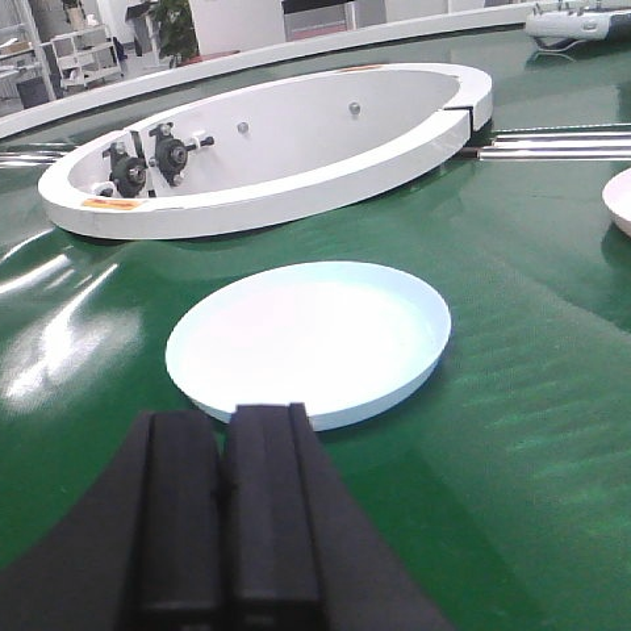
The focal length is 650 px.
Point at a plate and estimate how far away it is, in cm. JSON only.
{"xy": [341, 338], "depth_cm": 42.7}
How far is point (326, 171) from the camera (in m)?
0.64
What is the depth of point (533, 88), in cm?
89.9
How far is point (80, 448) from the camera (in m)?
0.39
